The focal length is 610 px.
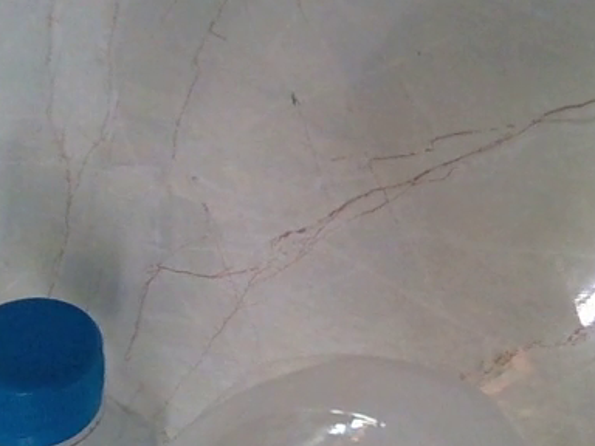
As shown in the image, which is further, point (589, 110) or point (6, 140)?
point (6, 140)

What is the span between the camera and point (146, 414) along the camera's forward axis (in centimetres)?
18.0

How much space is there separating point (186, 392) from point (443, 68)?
0.369 ft

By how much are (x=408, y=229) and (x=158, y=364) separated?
0.085 metres

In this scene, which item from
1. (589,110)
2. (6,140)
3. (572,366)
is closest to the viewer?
(589,110)

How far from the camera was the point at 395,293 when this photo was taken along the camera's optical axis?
12.8 cm

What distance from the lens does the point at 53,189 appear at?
0.491 ft

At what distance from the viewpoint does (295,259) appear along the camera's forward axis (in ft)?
0.437

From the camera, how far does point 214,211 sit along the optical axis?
13.5 cm

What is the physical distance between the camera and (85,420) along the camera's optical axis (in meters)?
0.138

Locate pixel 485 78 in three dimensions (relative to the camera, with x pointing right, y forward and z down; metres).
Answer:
(0.032, 0.102, -0.024)

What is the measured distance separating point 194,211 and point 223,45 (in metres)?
0.038

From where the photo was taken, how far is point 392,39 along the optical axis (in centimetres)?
10.4

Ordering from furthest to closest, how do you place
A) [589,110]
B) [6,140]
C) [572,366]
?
[6,140]
[572,366]
[589,110]

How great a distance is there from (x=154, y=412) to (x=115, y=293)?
4.2 centimetres

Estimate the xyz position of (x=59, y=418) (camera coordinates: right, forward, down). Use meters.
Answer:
(-0.051, 0.131, 0.042)

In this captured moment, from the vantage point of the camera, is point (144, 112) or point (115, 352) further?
point (115, 352)

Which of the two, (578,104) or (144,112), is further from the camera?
(144,112)

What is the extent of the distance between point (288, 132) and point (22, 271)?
9.3 centimetres

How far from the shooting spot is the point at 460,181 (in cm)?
11.1

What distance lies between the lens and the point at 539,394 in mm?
127

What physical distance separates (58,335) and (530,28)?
113 mm

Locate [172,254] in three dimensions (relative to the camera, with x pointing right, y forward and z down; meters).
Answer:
(-0.029, 0.146, 0.008)
